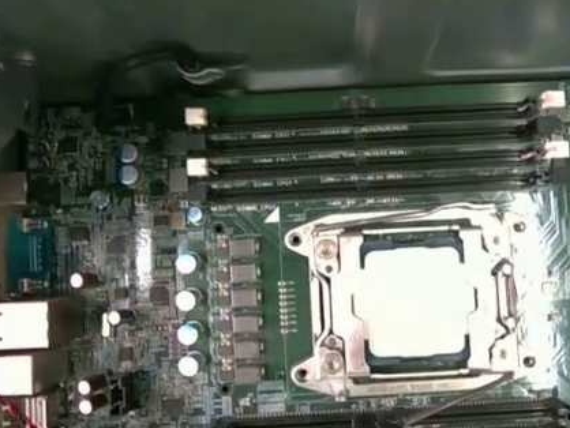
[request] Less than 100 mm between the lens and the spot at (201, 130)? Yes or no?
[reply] no
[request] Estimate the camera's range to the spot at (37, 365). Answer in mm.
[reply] approx. 209 mm
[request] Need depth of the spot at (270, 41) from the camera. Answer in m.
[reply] approx. 0.192 m
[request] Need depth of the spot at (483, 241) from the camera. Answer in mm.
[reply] approx. 214 mm
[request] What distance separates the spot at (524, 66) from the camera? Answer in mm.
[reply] approx. 212 mm
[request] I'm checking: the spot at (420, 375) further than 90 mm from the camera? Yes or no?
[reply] yes
